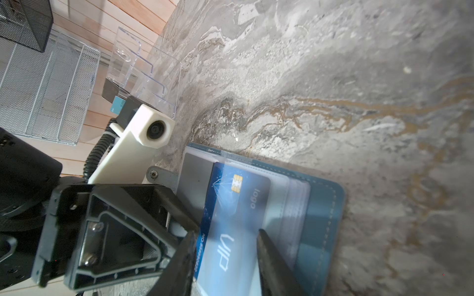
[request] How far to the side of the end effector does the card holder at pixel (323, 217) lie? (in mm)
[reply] right 48 millimeters
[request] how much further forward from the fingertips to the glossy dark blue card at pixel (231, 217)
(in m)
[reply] roughly 0.019 meters
